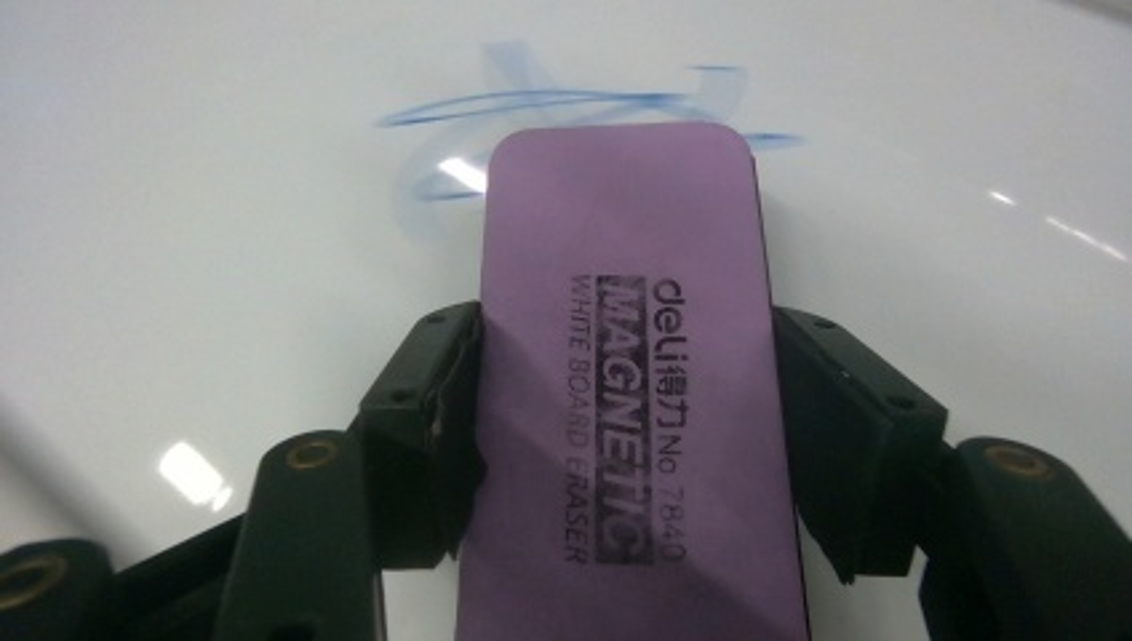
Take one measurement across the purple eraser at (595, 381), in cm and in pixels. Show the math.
Physical span ≈ 4.3 cm
Endpoints: (481, 381), (775, 381)
Apparent span = 775 - 481 = 294 px
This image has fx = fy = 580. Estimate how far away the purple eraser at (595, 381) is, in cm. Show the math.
Depth = focal length × physical span / apparent span = 580 × 4.3 / 294 = 8.5 cm
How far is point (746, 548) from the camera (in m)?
0.078
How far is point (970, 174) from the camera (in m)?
0.136
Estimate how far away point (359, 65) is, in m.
0.160
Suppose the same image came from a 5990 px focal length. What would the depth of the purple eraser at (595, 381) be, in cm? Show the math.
Depth = focal length × physical span / apparent span = 5990 × 4.3 / 294 = 87.6 cm
